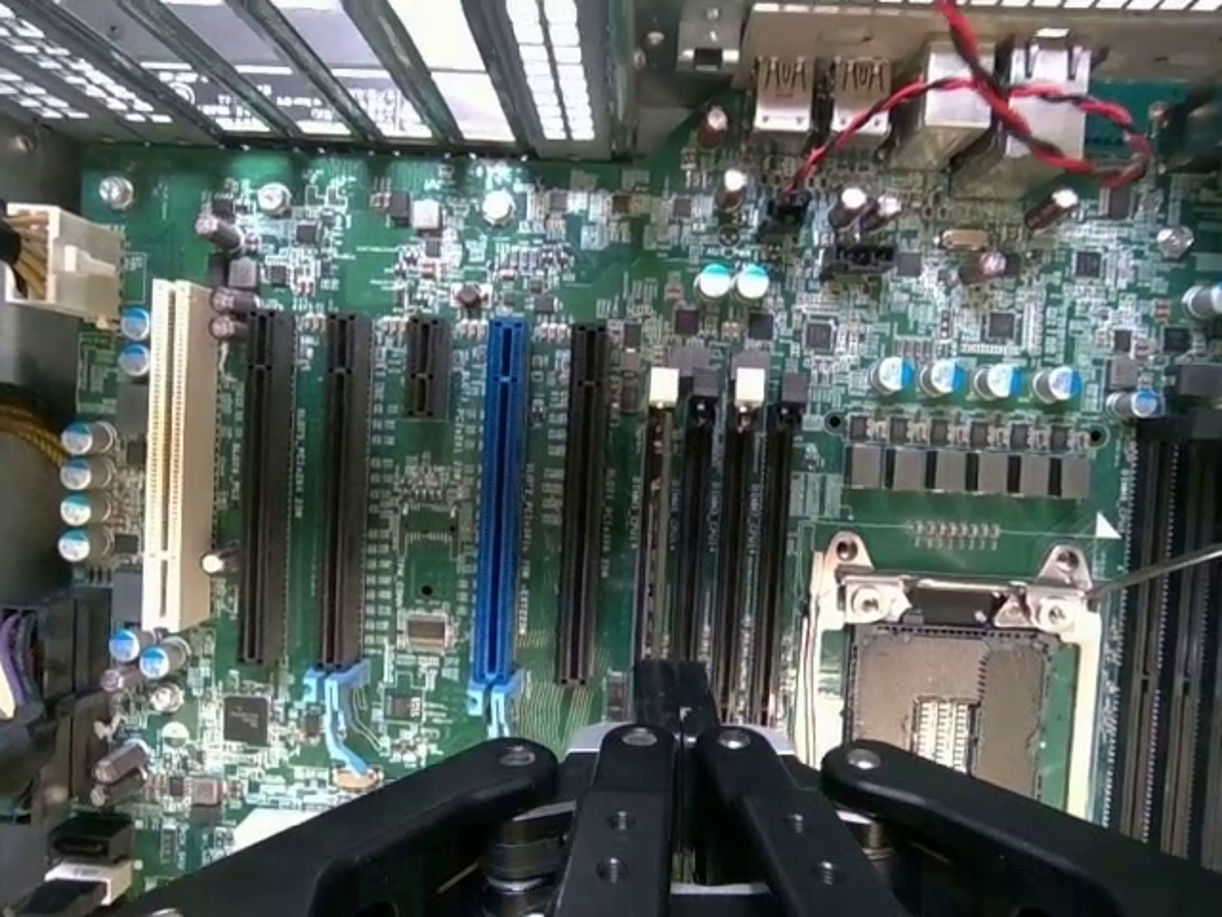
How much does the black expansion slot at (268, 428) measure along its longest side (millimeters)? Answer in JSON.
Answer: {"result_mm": 88}
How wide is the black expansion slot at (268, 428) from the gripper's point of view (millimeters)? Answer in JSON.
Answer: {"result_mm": 12}
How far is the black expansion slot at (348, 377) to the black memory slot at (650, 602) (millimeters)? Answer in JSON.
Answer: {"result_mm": 94}
